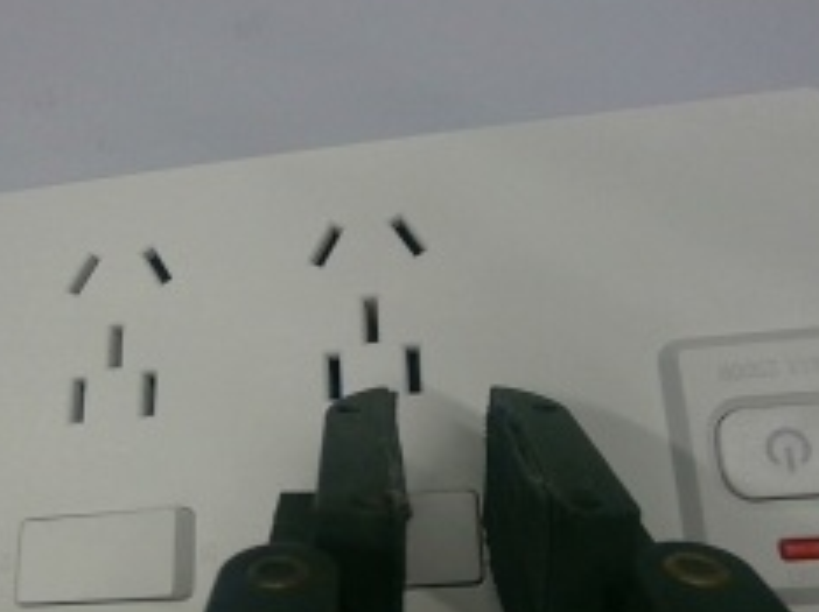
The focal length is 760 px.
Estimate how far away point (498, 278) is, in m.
0.121
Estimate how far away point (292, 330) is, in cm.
12.5
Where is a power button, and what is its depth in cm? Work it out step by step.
Location: (785, 442)
Opposite edges: (783, 405), (792, 499)
Span in pixels = √((792 - 783)² + (499 - 405)²) = 94 px
Physical span ≈ 1.3 cm
Depth = focal length · physical span / span in pixels = 760 · 1.3 / 94 = 10.5 cm
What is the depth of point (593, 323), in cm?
11.6
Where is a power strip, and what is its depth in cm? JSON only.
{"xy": [1, 386], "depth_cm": 13.3}
